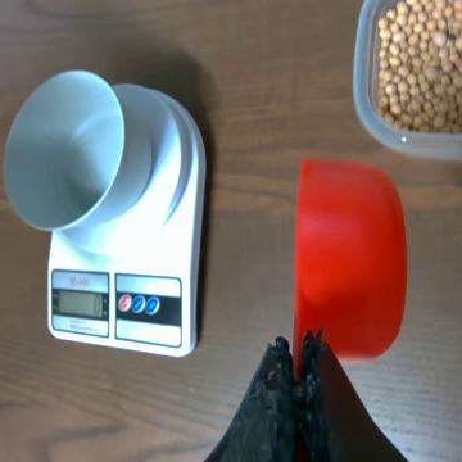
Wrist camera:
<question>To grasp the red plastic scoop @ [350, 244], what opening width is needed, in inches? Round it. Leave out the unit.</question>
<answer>1</answer>
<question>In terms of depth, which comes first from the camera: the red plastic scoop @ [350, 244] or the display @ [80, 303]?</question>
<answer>red plastic scoop</answer>
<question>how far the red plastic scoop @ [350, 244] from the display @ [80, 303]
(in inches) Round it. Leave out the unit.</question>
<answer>13</answer>
